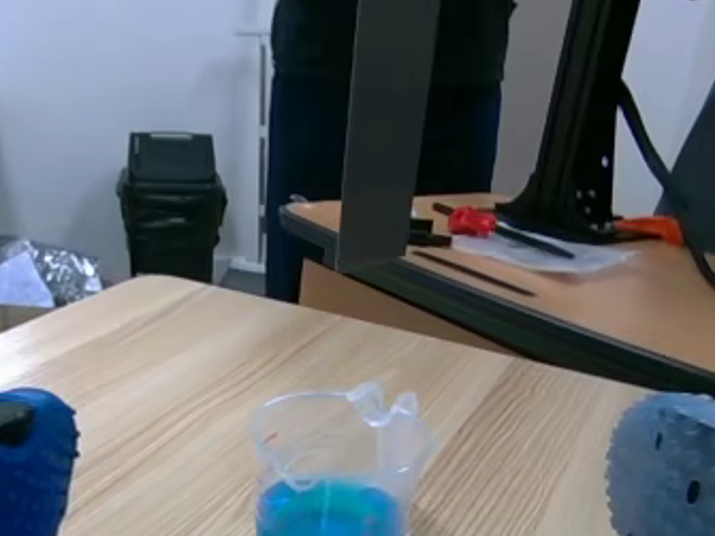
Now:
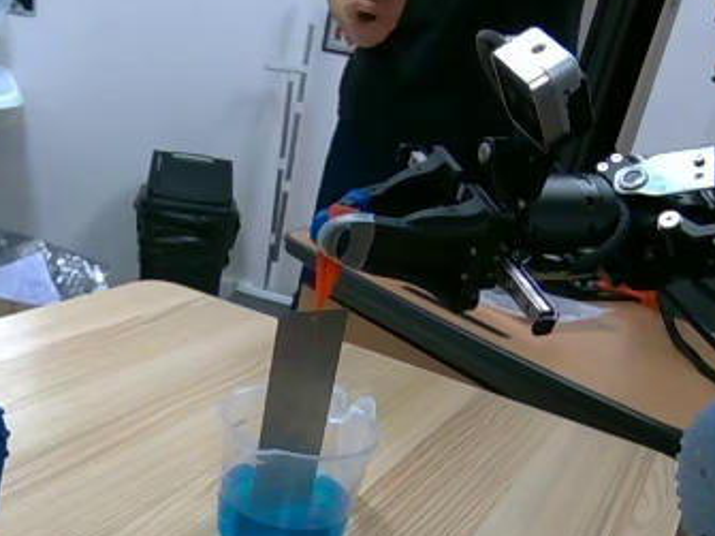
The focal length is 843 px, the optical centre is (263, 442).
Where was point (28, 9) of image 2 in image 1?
out of view
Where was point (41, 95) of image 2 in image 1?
[7, 88]
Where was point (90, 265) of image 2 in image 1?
[79, 259]
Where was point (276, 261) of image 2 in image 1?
[267, 233]
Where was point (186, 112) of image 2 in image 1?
[159, 89]
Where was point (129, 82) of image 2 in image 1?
[96, 64]
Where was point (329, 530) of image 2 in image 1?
out of view
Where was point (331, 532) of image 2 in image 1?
out of view
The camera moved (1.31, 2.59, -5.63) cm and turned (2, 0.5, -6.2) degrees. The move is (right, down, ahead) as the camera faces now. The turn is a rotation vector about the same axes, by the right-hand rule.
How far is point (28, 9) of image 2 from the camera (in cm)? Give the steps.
Match in image 1: out of view, so can't triangulate
Estimated depth: about 256.6 cm
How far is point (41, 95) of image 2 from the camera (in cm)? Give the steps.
Match in image 1: (7, 88)
Lens distortion: small
With the camera's turn undone = (7, 88) rotated by (-2, -0.5, 6.2) degrees = (40, 96)
Shift in x = 40 - 41 = -1 px, too small to triangulate
Estimated depth: about 265.2 cm
